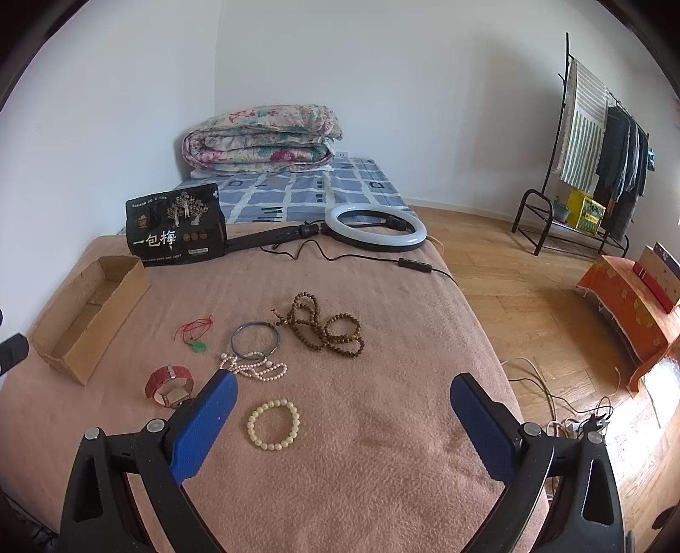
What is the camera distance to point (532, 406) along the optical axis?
58.8 centimetres

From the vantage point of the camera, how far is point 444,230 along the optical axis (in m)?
1.47

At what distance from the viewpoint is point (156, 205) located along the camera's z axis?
1.391ft

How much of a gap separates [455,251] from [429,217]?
432 mm

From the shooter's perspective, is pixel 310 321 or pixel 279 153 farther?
pixel 279 153

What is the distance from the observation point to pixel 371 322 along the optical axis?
38.7cm

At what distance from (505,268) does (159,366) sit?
1475mm

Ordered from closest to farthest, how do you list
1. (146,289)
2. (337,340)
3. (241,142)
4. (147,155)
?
(337,340), (146,289), (147,155), (241,142)

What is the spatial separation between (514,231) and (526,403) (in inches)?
57.39

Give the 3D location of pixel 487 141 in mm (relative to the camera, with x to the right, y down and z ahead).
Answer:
(1015, -1071, 1390)

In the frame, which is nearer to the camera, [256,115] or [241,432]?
[241,432]

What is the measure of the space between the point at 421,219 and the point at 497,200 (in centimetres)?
75.0

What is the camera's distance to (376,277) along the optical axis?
0.48 meters

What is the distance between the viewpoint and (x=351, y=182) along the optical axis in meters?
1.02

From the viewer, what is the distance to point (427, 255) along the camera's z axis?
0.56 meters

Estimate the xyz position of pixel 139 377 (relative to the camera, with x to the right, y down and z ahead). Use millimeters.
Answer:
(-280, 115, 267)

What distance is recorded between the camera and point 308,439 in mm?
247
